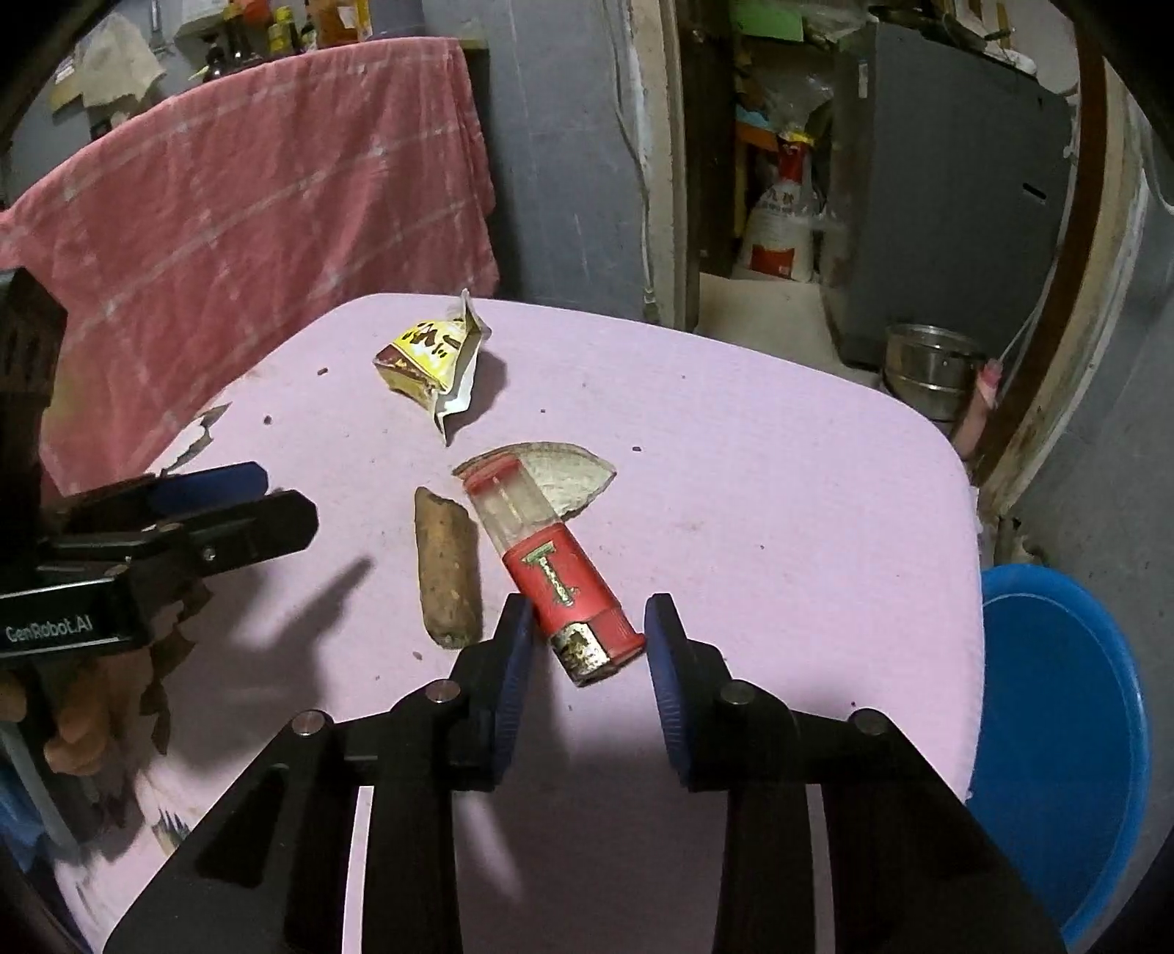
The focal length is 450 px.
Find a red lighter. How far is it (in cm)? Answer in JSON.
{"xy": [585, 624], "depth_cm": 12.0}
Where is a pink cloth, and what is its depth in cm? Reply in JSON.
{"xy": [287, 190], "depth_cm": 26.7}
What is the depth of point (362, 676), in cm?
12.0
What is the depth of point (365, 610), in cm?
13.6
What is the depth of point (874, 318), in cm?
81.6
